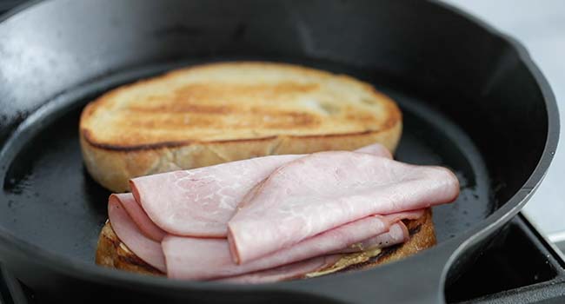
The camera sees the toasted bread slice at (346,263) at a depth of 47 centimeters.
Going straight from the toasted bread slice at (346,263) to the point at (424,106) covers 20 centimeters.
The z-distance from the camera to the point at (372,21) is 69 centimeters.
